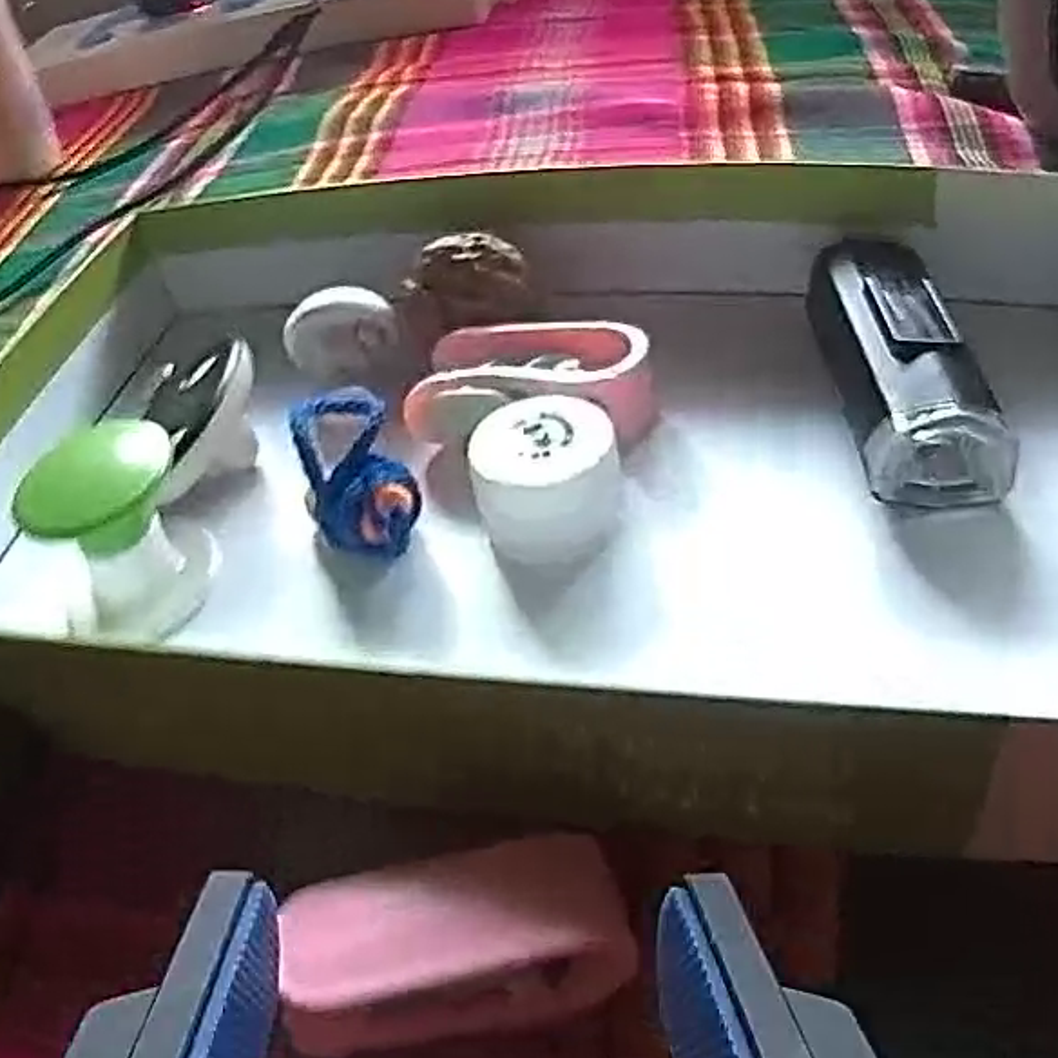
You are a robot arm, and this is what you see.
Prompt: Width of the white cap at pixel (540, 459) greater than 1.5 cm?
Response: Yes.

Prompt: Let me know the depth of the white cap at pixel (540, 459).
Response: 20 cm or so.

